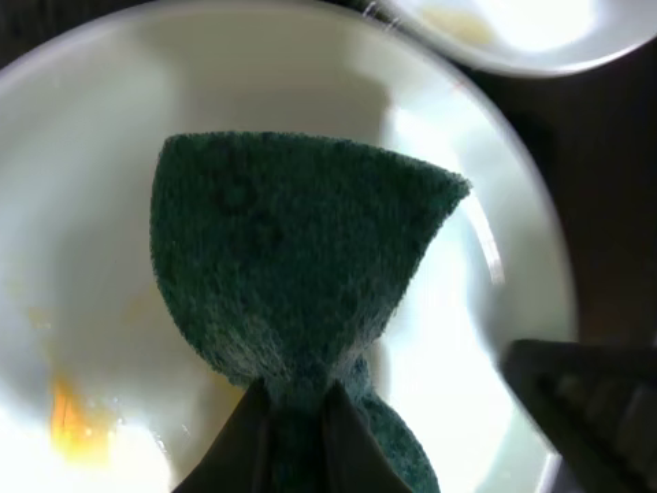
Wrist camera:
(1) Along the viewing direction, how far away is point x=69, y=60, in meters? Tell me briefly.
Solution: Along the camera's viewing axis, point x=69, y=60 is 0.100 m out.
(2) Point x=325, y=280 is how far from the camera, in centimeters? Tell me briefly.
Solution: In camera coordinates, point x=325, y=280 has a depth of 8.1 cm.
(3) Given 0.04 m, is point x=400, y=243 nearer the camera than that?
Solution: no
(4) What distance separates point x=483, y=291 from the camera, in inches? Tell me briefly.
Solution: From where the picture was taken, point x=483, y=291 is about 6.0 in away.
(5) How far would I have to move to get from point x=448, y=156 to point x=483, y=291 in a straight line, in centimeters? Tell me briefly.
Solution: A string stretched from point x=448, y=156 to point x=483, y=291 would measure 4.7 cm.
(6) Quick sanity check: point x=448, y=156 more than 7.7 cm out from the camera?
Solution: yes
